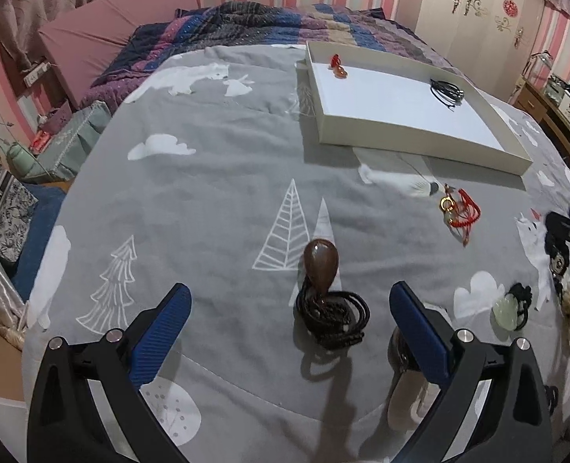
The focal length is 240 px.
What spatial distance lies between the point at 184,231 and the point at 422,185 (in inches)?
8.28

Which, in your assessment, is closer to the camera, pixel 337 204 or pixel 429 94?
pixel 337 204

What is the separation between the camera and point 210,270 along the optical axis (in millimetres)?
154

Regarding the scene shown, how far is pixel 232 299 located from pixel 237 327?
1.8 centimetres

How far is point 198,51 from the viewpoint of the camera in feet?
1.16

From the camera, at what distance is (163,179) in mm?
190

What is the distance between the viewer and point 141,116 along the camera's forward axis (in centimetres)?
24.0

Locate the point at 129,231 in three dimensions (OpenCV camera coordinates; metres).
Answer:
(-0.124, 0.002, 0.164)

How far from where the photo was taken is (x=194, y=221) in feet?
0.56

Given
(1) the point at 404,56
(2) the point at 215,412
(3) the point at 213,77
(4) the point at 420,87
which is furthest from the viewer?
(1) the point at 404,56

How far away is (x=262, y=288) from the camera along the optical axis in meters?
0.15

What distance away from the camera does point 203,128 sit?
22.4cm

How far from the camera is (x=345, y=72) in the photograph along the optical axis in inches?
11.79

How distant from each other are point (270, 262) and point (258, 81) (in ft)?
0.83

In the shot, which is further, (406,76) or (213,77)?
(406,76)

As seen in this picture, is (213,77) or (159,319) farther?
(213,77)

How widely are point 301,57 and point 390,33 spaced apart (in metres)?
1.60

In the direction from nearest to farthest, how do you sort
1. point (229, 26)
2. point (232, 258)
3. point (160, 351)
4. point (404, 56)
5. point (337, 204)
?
1. point (160, 351)
2. point (232, 258)
3. point (337, 204)
4. point (404, 56)
5. point (229, 26)

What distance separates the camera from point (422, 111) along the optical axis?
26.9 cm

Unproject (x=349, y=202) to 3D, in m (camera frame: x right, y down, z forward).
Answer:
(0.051, -0.023, 0.187)

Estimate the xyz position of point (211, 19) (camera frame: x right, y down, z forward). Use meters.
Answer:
(-0.487, -1.365, 1.067)

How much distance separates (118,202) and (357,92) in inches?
12.15

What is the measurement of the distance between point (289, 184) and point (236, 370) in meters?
0.14
